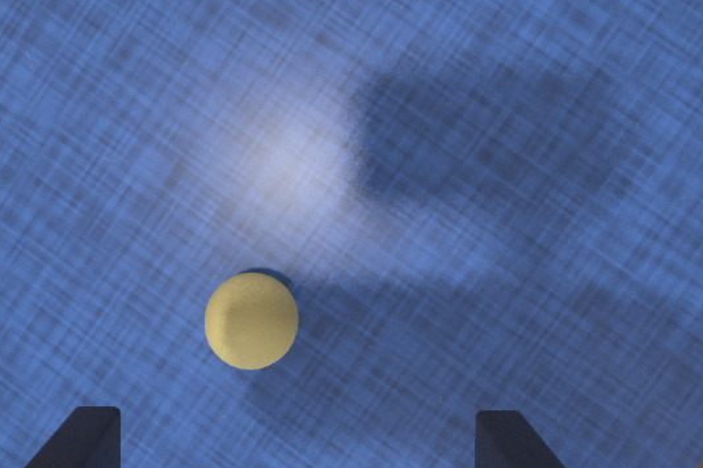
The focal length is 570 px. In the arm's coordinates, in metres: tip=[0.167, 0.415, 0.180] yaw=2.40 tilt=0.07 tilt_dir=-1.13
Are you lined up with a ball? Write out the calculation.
Ball: at (251, 320)
Spot straight below the gripper: (322, 281)
Error right in the image ≈ -0.028 m
Error up in the image ≈ -0.008 m
Image right, in the arm's axes = (cos(yaw), sin(yaw)) = (cos(2.40), sin(2.40)) = (-0.737, 0.675)
Image up, in the arm's axes = (-sin(yaw), cos(yaw)) = (-0.675, -0.737)
Move = error right · image right + error up · image up = -0.028 · (-0.737, 0.675) + (-0.008) · (-0.675, -0.737) = (0.026, -0.013) m
New position = tip + move = (0.167, 0.415) + (0.026, -0.013) = (0.193, 0.402) m
Distance to move = √(0.026² + (-0.013)²) = 0.029 m
Lined up (within 0.02 m)? 0.029 ≥ 0.02, so no
